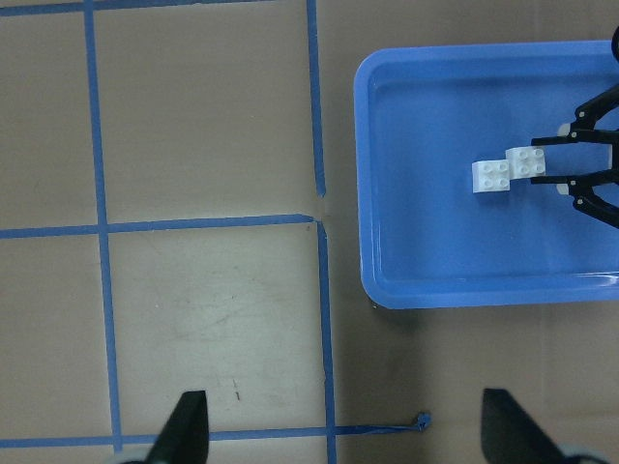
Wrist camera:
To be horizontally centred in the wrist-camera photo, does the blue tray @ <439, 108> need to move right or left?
left
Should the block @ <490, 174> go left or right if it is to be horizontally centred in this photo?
left
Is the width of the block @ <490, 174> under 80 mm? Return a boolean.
true
